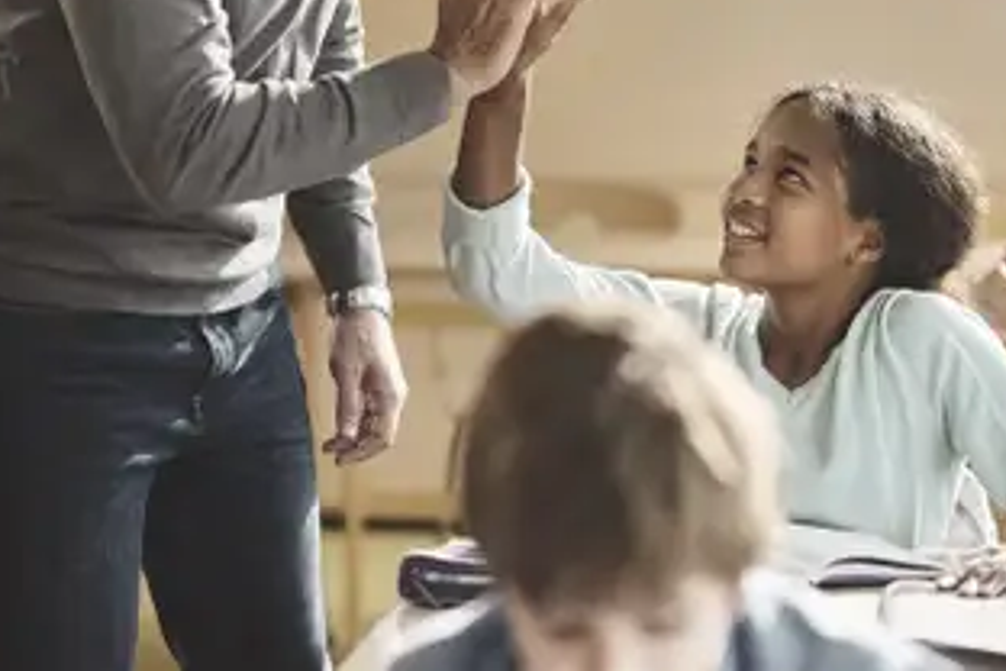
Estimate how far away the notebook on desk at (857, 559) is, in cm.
217.2
